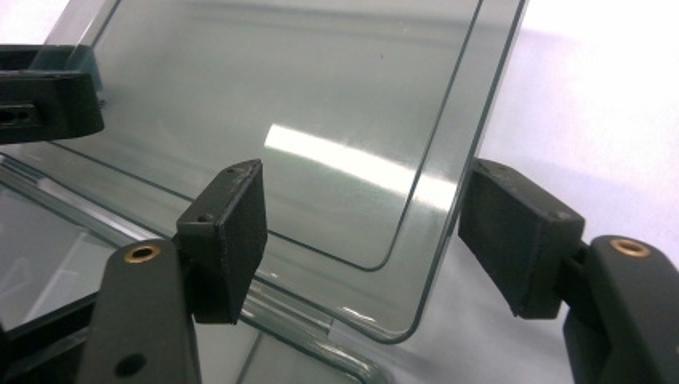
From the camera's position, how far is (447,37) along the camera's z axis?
149 mm

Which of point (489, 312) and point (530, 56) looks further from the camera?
point (530, 56)

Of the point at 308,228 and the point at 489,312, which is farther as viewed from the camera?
the point at 308,228

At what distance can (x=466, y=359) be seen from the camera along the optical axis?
102 millimetres

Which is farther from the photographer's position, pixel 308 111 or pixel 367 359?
pixel 308 111

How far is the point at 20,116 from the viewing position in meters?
0.118

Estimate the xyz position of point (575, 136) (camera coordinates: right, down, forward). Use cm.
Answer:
(8.1, -1.9, 11.8)

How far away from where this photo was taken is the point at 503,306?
10.5cm

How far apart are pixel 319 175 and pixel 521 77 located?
0.086 metres

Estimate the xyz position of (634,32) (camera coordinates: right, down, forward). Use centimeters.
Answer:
(10.8, -5.8, 12.7)

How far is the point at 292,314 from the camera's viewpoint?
0.120 metres

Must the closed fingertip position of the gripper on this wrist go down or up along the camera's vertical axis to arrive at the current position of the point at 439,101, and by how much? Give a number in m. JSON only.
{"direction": "up", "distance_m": 0.042}

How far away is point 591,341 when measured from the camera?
0.061 meters

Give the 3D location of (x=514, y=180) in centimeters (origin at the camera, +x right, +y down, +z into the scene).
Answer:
(4.2, -0.3, 8.3)

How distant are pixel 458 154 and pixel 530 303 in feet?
0.213

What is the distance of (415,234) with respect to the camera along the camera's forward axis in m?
0.120

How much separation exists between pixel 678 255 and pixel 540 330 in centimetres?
4.3

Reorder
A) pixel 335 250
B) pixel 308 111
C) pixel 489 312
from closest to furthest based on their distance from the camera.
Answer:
pixel 489 312
pixel 335 250
pixel 308 111

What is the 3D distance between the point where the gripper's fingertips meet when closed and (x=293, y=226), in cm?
3.4

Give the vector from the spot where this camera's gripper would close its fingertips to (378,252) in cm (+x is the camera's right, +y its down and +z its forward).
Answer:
(0.5, 1.4, 0.8)

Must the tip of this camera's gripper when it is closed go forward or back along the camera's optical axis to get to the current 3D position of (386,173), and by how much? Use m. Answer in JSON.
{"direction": "forward", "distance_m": 0.020}

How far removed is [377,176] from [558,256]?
0.072m

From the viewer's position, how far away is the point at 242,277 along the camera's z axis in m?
0.080

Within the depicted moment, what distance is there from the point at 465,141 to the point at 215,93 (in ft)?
0.403

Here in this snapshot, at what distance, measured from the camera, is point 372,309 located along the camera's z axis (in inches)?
4.50

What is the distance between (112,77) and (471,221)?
0.712ft

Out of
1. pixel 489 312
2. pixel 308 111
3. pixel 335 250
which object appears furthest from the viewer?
pixel 308 111
